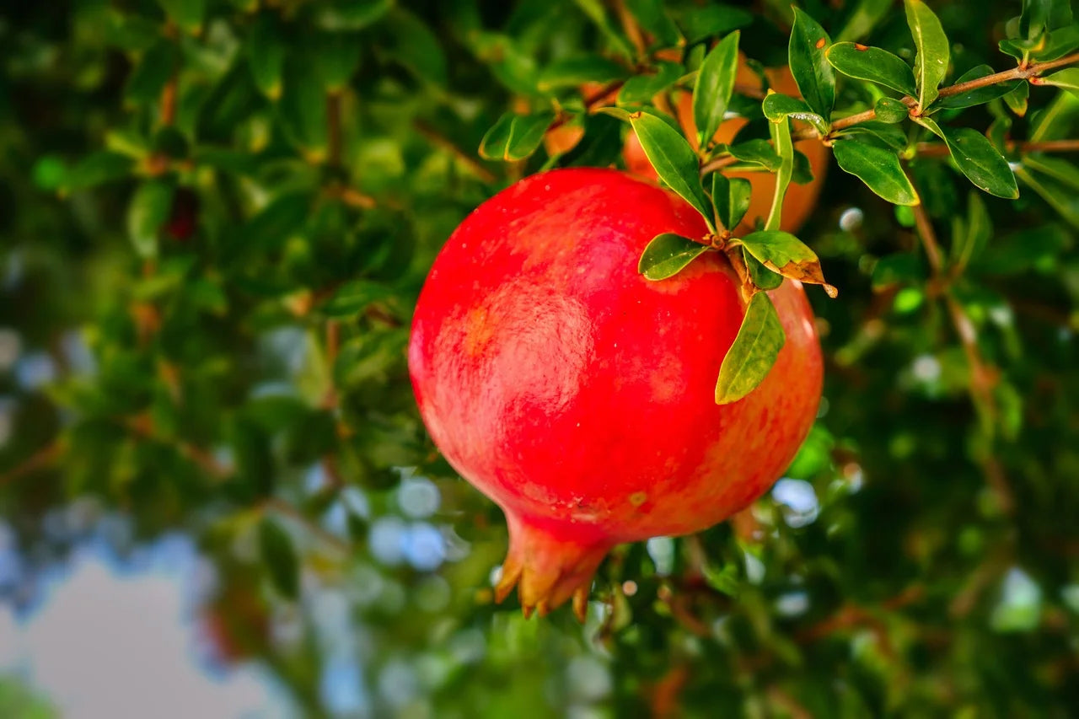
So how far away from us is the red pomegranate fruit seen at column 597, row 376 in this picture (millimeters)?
About 305 mm
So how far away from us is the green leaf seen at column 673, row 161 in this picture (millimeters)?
About 313 mm
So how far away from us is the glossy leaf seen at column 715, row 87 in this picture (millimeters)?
About 338 mm
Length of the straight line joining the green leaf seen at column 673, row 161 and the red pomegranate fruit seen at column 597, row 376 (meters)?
About 0.050 m
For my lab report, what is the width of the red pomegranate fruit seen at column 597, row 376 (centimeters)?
About 8.4 cm
